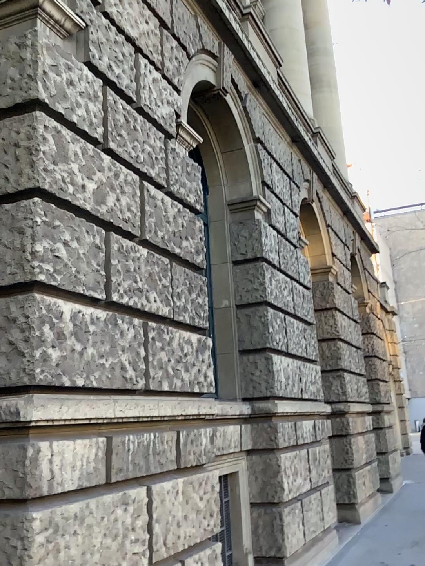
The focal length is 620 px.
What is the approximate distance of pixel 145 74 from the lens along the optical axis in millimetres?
4622

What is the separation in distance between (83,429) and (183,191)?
2263 millimetres

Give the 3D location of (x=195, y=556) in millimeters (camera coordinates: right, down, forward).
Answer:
(-118, 1856, 4351)

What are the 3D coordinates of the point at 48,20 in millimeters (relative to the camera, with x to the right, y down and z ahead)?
(-941, -1499, 3503)

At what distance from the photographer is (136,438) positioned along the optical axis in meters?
3.79

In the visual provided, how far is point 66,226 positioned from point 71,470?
4.22 ft

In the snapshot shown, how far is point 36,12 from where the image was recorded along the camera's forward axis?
352cm

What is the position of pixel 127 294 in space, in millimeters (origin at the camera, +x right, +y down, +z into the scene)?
(-530, 70, 3903)

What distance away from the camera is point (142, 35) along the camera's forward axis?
468 cm

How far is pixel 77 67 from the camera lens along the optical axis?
3.71 m

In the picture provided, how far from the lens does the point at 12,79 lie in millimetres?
3484

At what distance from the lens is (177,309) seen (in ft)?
15.0

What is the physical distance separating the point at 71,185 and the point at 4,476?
1.57 metres

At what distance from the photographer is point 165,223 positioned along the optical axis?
456 cm

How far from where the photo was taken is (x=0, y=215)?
3259 mm
